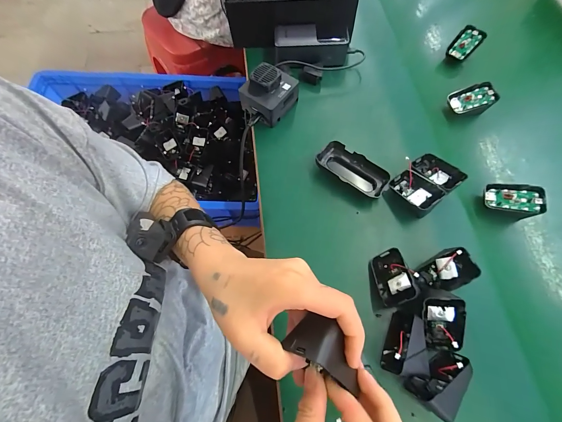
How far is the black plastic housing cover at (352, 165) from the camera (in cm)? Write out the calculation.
Opposite edges: (323, 149), (384, 188)
Physical size: about 11.3 cm
Apparent size = sqrt((384 - 323)^2 + (188 - 149)^2) = 72 px
Focal length: about 280 px
Distance from the camera = focal length * physical size / apparent size = 280 * 11.3 / 72 = 43.9 cm
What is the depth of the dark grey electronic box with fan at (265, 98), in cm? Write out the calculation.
Opposite edges: (250, 74), (296, 103)
Physical size: about 9.3 cm
Apparent size = sqrt((296 - 250)^2 + (103 - 74)^2) = 54 px
Distance from the camera = focal length * physical size / apparent size = 280 * 9.3 / 54 = 48.2 cm
